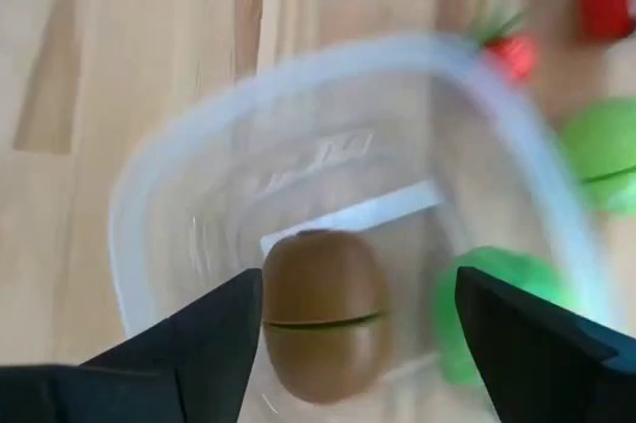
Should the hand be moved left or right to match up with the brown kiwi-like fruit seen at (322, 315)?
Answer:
left
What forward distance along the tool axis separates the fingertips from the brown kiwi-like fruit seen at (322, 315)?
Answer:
about 19 millimeters
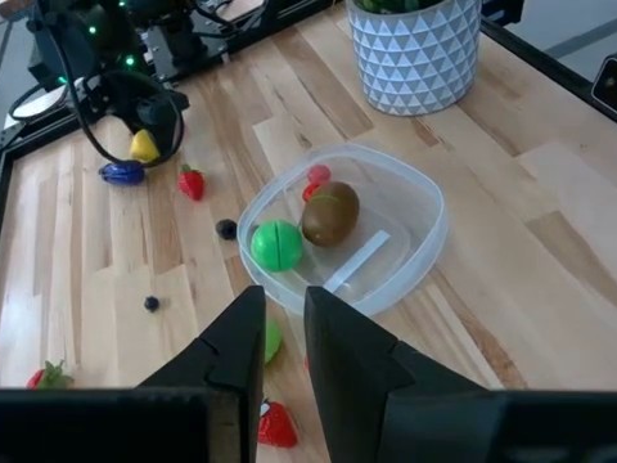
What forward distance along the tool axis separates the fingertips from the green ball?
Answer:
about 252 millimeters
